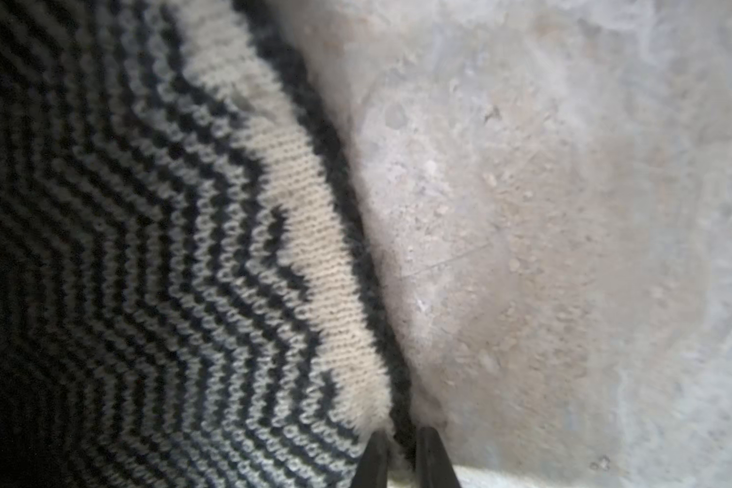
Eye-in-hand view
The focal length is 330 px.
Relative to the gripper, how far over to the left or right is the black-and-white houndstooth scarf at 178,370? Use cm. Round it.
left: 7 cm
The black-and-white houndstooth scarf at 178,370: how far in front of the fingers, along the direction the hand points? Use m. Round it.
0.01 m
